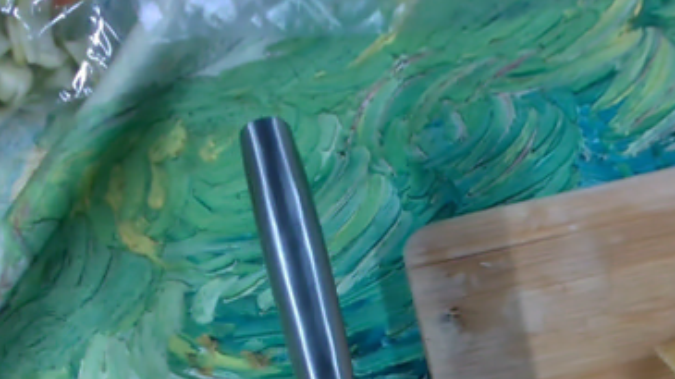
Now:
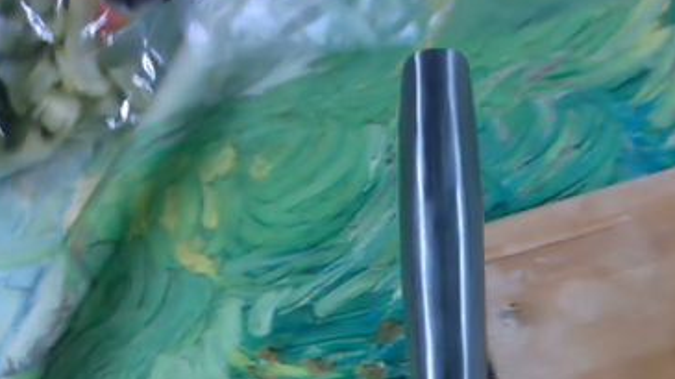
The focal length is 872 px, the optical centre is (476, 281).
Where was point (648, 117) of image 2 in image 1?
[610, 122]
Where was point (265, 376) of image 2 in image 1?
[204, 365]
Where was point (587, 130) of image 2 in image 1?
[546, 132]
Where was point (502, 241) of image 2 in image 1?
[445, 243]
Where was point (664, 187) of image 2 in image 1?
[618, 198]
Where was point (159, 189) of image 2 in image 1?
[104, 167]
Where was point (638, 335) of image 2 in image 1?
[582, 348]
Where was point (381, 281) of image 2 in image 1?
hidden
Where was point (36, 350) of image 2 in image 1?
out of view
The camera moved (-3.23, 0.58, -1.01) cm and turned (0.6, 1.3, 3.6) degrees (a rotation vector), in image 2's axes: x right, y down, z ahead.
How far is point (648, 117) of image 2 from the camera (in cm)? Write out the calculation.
In image 1: (610, 122)
Lens distortion: small
Corrected for the turn = (610, 122) rotated by (-0.6, -1.3, -3.6) degrees = (580, 124)
Shift in x = 580 − 648 = -68 px
Pixels from centre = 580 − 476 = 104 px
Depth = (focal length × move right − pixels from centre × move ahead) / shift = (872 × (-3.23) − 104 × (-1.01)) / (-68) = (-2816.56 − (-105.04)) / (-68) = -2711.52 / (-68) = 39.9 cm
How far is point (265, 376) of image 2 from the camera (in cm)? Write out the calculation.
In image 1: (204, 365)
Lens distortion: small
Corrected for the turn = (204, 365) rotated by (-0.6, -1.3, -3.6) degrees = (188, 393)
Shift in x = 188 − 265 = -77 px
Pixels from centre = 188 − 476 = -288 px
Depth = (focal length × move right − pixels from centre × move ahead) / shift = (872 × (-3.23) − (-288) × (-1.01)) / (-77) = (-2816.56 − 290.88) / (-77) = -3107.44 / (-77) = 40.4 cm
